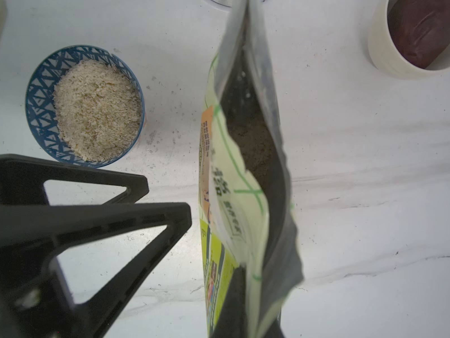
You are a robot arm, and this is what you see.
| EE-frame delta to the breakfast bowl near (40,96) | 21.6 centimeters left, 6.4 centimeters up and 14.1 centimeters forward |
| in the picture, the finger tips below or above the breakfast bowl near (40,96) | below |
